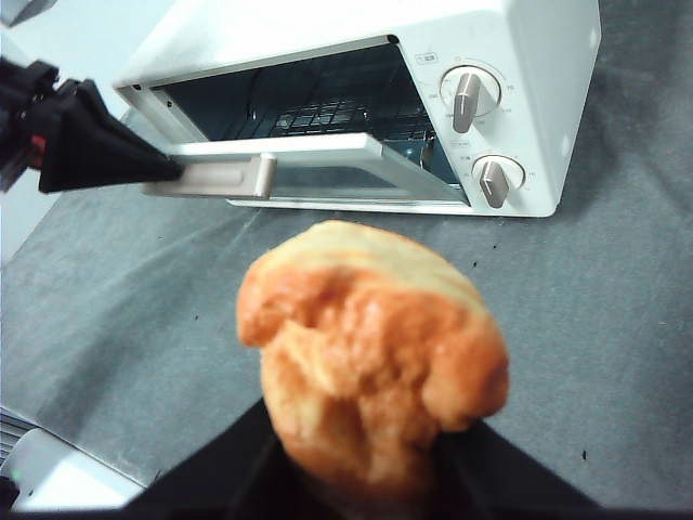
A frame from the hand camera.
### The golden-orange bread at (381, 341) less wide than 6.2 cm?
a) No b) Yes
b

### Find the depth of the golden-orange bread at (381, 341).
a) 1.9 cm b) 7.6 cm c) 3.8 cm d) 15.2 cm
b

